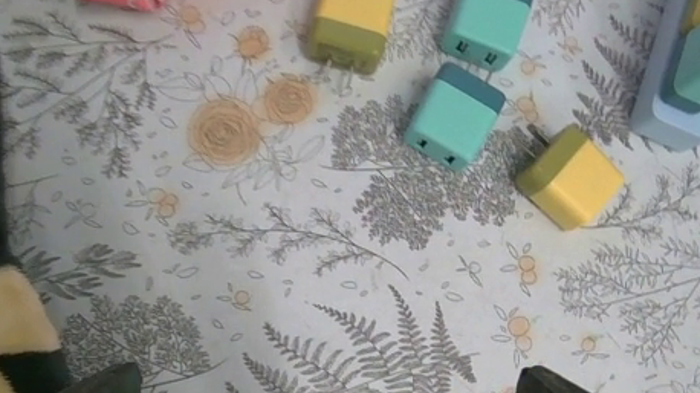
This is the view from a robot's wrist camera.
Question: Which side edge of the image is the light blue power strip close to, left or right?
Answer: right

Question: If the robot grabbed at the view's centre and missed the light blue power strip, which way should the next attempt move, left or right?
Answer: right

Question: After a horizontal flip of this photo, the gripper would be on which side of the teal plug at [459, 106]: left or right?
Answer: right

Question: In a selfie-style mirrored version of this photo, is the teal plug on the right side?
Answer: no

